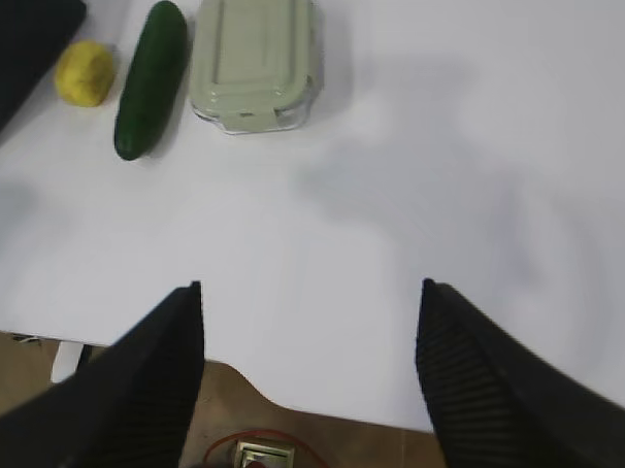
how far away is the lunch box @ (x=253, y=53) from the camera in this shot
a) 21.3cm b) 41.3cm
b)
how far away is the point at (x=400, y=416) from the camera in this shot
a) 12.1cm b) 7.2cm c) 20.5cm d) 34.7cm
d)
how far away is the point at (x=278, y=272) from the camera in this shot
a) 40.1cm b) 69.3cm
a)
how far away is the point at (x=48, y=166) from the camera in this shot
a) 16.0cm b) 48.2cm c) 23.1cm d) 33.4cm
b)
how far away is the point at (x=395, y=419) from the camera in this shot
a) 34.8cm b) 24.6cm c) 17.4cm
a)
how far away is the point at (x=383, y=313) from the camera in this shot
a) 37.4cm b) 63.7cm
a)
